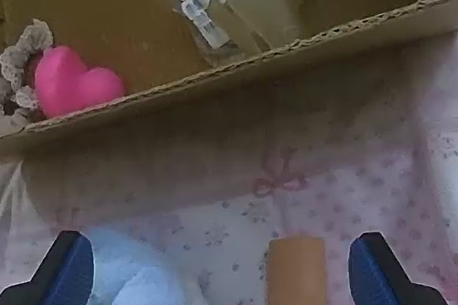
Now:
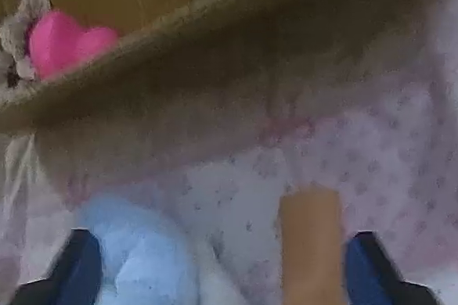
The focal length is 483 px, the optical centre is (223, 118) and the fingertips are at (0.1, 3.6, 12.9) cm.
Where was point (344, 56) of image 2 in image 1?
[337, 120]
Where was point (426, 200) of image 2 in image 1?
[402, 250]
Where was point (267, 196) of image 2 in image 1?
[255, 240]
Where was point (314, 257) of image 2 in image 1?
[298, 297]
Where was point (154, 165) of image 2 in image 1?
[147, 204]
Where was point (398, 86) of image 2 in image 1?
[384, 150]
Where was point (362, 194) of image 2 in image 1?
[344, 242]
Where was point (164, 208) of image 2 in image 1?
[155, 243]
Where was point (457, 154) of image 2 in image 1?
[432, 211]
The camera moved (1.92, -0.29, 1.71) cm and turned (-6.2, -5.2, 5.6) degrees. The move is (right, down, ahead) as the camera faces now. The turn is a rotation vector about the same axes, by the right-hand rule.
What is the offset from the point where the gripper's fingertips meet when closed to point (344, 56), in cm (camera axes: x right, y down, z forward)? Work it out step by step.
Same point in image 1: (337, 120)
Lens distortion: small
With the camera's turn undone = (337, 120) rotated by (6.2, 5.2, -5.6) degrees = (382, 53)
Disparity in x = 382 - 344 = 38 px
Pixels from centre = 382 - 223 = 159 px
Depth = (focal length · move right - pixels from centre · move ahead) / disparity = (483 · 1.92 - 159 · 1.71) / 38 = (927.36 - 271.89) / 38 = 655.47 / 38 = 17.2 cm
Right of the camera = (x - centre x) · depth / focal length = (344 - 223) · 17.2 / 483 = 4.3 cm
Down from the camera = (y - centre y) · depth / focal length = (56 - 118) · 17.2 / 483 = -2.2 cm
Offset = (right, down, depth) - fingertips = (4.3, -2.2, 17.2) - (0.1, 3.6, 12.9) = (4.2, -5.8, 4.3) cm
Between the fingers? no
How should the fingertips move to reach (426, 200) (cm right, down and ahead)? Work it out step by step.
Same point in image 1: (402, 250)
Lens distortion: noticeable, but triangulation still works here
With the camera's turn undone = (402, 250) rotated by (6.2, 5.2, -5.6) degrees = (459, 179)
Disparity in x = 459 - 426 = 33 px
Pixels from centre = 459 - 223 = 236 px
Depth = (focal length · move right - pixels from centre · move ahead) / disparity = (483 · 1.92 - 236 · 1.71) / 33 = (927.36 - 403.56) / 33 = 523.8 / 33 = 15.9 cm
Right of the camera ≈ 7.1 cm
Down from the camera ≈ 2.9 cm
Offset = (right, down, depth) - fingertips = (7.1, 2.9, 15.9) - (0.1, 3.6, 12.9) = (7.0, -0.7, 3.0) cm
Between the fingers? no
